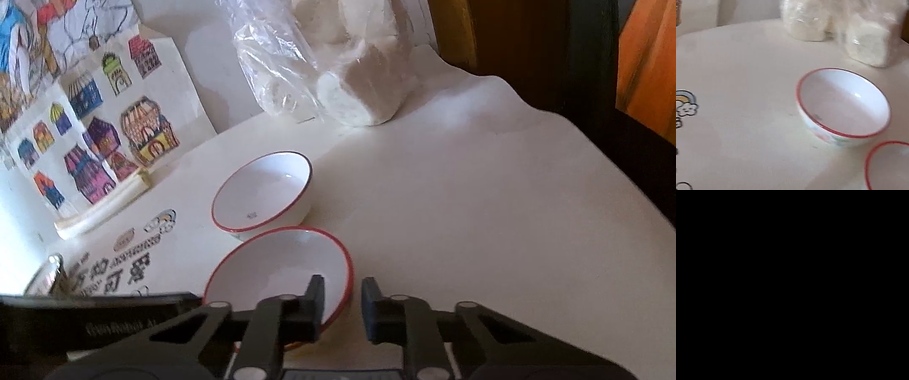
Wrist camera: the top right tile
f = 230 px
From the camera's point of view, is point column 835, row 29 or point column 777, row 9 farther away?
Point column 777, row 9
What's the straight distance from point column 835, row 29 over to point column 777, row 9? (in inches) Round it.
5 inches
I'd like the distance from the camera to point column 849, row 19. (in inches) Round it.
11 inches
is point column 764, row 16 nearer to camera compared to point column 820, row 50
No
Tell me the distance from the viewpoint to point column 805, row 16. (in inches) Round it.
12 inches
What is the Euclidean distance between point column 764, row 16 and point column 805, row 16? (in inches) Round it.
4 inches
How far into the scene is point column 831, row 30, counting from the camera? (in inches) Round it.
13 inches
